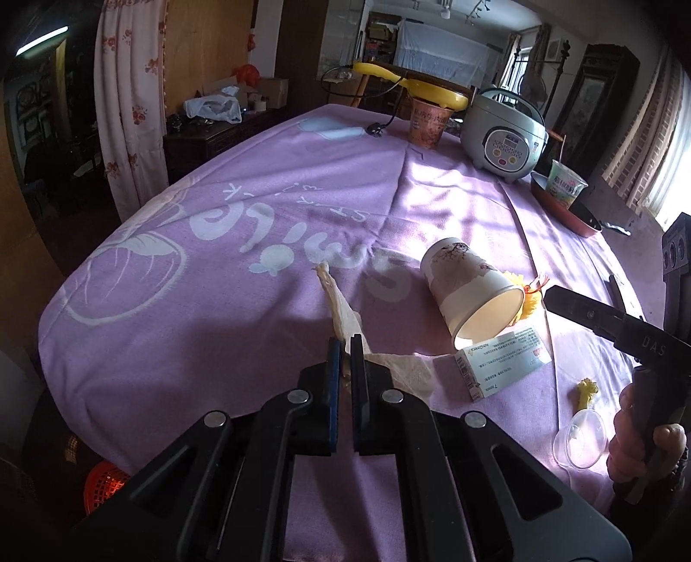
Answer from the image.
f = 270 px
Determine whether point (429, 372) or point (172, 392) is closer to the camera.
point (172, 392)
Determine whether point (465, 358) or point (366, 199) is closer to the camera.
point (465, 358)
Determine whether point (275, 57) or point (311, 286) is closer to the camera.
point (311, 286)
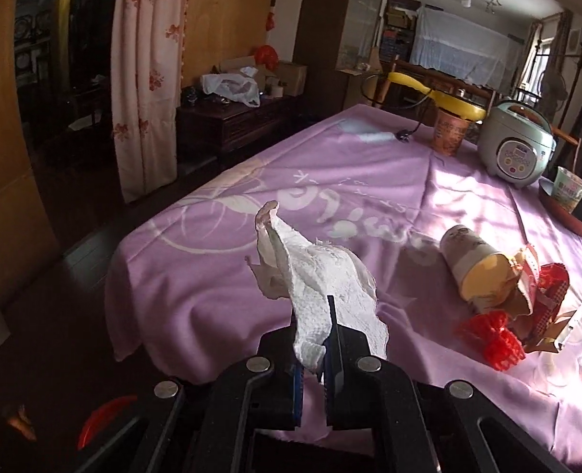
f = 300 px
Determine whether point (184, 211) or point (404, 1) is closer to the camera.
point (184, 211)
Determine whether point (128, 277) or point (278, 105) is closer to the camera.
point (128, 277)
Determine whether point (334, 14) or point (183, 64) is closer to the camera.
point (183, 64)
